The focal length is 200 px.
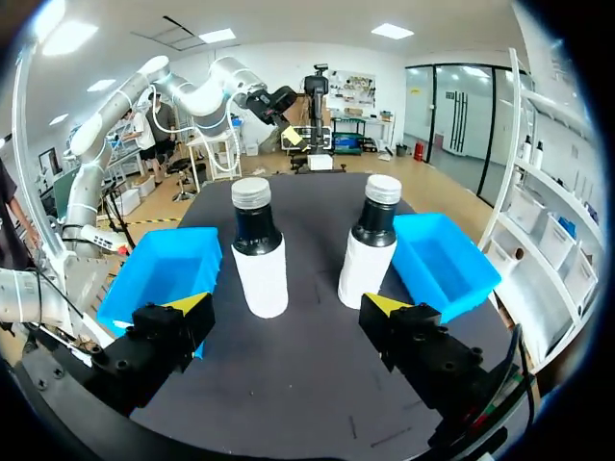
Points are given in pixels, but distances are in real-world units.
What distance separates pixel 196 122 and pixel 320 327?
1.952 feet

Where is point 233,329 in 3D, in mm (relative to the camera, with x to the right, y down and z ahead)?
(-107, 147, 261)

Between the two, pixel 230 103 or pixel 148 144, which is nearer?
pixel 230 103

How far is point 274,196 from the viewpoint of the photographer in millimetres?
610

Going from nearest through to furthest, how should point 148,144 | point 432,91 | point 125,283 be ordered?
point 125,283, point 148,144, point 432,91

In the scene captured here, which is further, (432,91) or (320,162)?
(432,91)

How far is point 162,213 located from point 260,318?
7.824 feet

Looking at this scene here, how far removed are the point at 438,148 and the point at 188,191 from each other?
4.807 metres

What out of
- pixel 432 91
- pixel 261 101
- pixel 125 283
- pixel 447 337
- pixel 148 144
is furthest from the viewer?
pixel 432 91

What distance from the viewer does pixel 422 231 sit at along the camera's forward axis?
410 mm

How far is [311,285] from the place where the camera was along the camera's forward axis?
0.340 metres

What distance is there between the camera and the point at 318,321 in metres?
0.281

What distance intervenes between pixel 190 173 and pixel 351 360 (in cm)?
302.3

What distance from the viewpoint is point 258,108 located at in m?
0.418

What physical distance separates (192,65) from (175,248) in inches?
184.07

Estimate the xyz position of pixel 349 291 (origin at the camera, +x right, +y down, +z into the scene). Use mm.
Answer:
(63, 89, 287)

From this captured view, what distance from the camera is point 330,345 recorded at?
0.248 m

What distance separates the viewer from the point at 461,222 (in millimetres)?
1892

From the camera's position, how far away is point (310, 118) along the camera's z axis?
237.6 centimetres

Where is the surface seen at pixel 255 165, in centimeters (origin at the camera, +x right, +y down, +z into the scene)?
(-88.6, -112.7, 330.1)

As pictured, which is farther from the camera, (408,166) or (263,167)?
(408,166)

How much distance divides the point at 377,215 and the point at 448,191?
10.856 ft

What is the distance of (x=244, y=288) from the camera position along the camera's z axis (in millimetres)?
255
